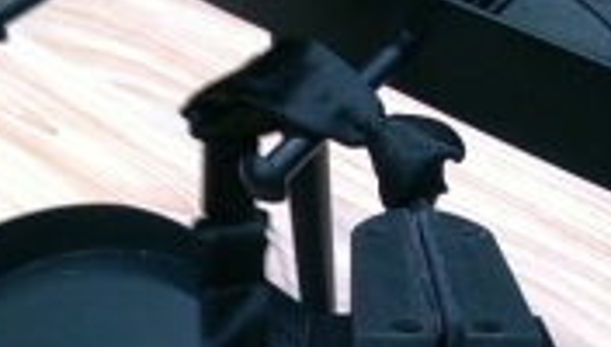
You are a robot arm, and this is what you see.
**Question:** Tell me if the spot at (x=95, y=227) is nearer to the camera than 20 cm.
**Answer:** No.

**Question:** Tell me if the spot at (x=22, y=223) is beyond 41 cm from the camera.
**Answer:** No.

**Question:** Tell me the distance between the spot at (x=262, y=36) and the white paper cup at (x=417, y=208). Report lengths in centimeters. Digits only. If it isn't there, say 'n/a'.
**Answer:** n/a

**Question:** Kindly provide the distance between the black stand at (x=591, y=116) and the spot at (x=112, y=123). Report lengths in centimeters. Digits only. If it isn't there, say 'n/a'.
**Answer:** 32.7

